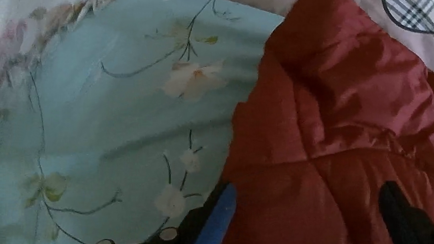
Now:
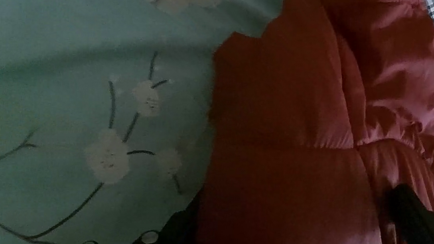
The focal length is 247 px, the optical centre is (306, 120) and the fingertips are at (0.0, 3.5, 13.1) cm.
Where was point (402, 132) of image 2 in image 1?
[373, 140]
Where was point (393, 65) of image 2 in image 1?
[345, 91]
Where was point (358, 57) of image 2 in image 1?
[317, 95]
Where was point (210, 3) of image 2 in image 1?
[219, 86]
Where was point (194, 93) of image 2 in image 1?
[222, 152]
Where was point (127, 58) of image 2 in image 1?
[172, 137]
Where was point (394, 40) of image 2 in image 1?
[339, 73]
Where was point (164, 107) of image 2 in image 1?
[203, 164]
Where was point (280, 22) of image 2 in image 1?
[256, 91]
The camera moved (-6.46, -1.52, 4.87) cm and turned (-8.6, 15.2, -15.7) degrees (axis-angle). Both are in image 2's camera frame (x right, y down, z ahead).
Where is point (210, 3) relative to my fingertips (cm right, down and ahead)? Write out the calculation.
Match in image 1: (219, 86)
Lens distortion: too large to triangulate
Depth by eye ≈ 16.6 cm
Right of the camera ≈ -7.5 cm
Down from the camera ≈ -9.1 cm
From the fingertips = (right, down, depth) - fingertips = (-7.5, -9.1, 16.6) - (0.0, 3.5, 13.1) = (-7.5, -12.6, 3.5) cm
Would the fingertips close on that exact spot? no
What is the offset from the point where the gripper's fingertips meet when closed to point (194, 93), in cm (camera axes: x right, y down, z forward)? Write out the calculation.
Match in image 1: (222, 152)
Lens distortion: noticeable, but triangulation still works here
With the camera's turn undone = (222, 152) rotated by (8.6, -15.2, 15.7) degrees = (139, 80)
Parallax in x = 139 - 194 = -55 px
Pixels from centre = 139 - 306 = -167 px
Depth = (focal length × move right - pixels from centre × move ahead) / parallax = (247 × (-6.46) - (-167) × 4.87) / (-55) = (-1595.62 - (-813.29)) / (-55) = -782.33 / (-55) = 14.2 cm
Right of the camera ≈ -7.1 cm
Down from the camera ≈ -1.7 cm
From the fingertips = (right, down, depth) - fingertips = (-7.1, -1.7, 14.2) - (0.0, 3.5, 13.1) = (-7.1, -5.2, 1.1) cm
Would the fingertips close on that exact spot? no
